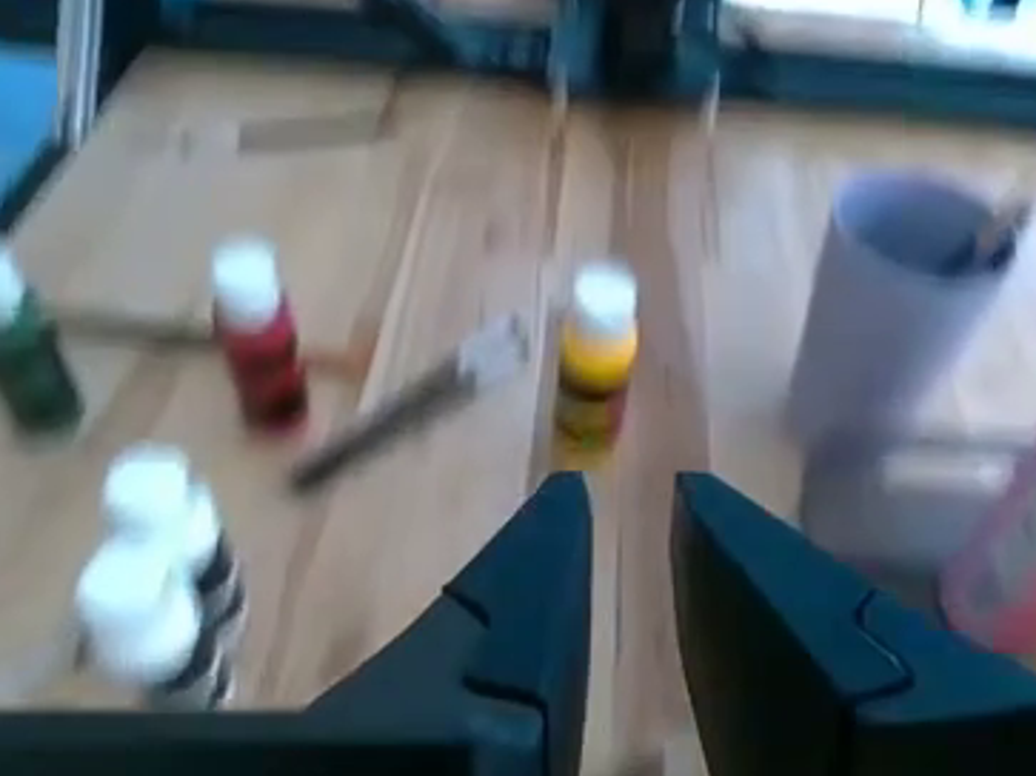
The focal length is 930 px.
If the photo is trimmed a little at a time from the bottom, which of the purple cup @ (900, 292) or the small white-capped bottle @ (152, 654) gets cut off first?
the small white-capped bottle

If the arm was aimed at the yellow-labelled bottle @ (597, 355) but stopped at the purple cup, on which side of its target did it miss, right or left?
right

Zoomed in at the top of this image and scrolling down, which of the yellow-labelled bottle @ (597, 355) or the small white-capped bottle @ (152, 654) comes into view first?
the yellow-labelled bottle

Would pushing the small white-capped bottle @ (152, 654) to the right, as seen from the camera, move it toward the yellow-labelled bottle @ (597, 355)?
yes

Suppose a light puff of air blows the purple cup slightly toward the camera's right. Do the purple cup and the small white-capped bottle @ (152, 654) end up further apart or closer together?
further apart

